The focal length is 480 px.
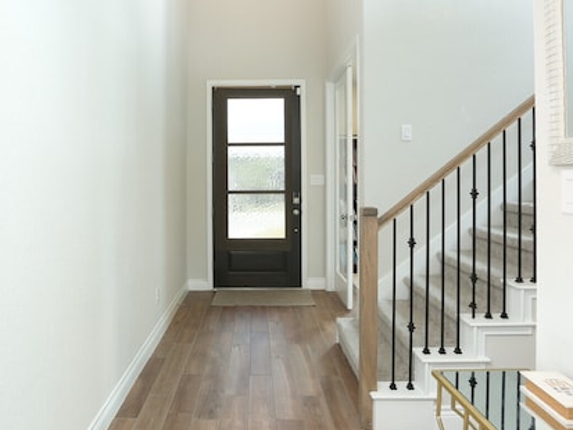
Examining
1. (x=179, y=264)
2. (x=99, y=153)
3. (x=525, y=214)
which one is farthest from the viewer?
(x=179, y=264)

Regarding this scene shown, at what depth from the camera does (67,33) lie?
179 cm

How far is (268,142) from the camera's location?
5.23 metres

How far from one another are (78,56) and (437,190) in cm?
273

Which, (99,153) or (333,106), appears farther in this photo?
(333,106)

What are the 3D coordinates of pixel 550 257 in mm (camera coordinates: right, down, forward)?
(723, 113, 1383)

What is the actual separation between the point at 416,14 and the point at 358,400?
2.75 metres

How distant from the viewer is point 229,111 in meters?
5.20

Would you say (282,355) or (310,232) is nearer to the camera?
(282,355)

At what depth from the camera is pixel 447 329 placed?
2926 millimetres

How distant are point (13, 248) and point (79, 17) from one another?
1.06 meters

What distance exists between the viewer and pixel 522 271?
290 cm

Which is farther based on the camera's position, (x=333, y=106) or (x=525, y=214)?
(x=333, y=106)

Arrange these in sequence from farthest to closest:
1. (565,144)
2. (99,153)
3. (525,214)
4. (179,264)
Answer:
(179,264) → (525,214) → (99,153) → (565,144)

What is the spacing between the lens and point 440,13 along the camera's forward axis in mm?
3648

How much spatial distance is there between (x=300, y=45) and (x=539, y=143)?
415 centimetres

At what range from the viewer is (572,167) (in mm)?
1274

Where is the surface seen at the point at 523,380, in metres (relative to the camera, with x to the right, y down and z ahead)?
(0.67, 0.47, 1.45)

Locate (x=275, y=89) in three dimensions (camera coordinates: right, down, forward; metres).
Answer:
(-0.13, -1.38, 5.20)

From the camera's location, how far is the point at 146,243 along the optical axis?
10.6 feet

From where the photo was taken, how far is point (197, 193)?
5.20m

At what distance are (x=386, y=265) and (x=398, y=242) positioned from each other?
0.21 metres

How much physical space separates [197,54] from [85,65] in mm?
3321
